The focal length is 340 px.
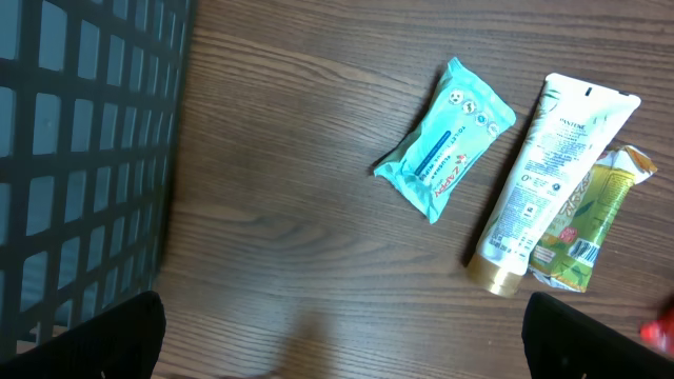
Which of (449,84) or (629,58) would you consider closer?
(449,84)

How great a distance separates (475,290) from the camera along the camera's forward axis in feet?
1.188

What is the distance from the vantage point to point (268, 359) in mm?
374

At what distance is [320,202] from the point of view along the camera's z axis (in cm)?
34.7

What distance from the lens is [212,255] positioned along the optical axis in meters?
0.356

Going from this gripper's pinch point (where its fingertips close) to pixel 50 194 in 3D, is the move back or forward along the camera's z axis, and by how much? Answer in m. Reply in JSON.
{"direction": "forward", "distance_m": 0.063}

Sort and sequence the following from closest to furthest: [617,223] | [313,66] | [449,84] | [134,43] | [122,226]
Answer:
[134,43]
[122,226]
[449,84]
[313,66]
[617,223]

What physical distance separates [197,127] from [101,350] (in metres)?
0.294

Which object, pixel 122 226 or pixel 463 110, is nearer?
pixel 122 226

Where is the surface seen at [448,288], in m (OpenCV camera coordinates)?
(0.116, 0.104, 0.362)

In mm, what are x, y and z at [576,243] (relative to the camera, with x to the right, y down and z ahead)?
(211, 47, 300)

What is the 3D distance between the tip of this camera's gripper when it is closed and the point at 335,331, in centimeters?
29.8

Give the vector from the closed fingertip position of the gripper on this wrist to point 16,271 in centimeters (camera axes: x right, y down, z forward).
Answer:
(-13.9, 0.1, 5.2)

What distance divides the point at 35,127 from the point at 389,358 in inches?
14.29

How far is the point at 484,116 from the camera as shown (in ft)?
1.006

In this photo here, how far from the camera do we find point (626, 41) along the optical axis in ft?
1.064

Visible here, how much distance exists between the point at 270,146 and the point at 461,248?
0.222 m

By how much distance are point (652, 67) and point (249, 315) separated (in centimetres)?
47.5

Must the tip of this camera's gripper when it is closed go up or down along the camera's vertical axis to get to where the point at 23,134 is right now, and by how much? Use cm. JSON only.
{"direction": "up", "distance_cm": 5.7}

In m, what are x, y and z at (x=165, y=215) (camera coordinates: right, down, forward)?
(-0.177, 0.025, 0.348)

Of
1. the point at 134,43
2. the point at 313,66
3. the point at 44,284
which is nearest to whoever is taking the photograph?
the point at 44,284

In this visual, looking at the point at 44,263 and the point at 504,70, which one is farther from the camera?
the point at 504,70

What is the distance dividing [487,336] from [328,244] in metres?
0.202

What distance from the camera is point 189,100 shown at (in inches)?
13.02

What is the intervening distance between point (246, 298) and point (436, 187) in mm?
226

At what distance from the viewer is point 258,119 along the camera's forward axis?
334 mm

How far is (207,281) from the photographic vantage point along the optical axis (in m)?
0.360
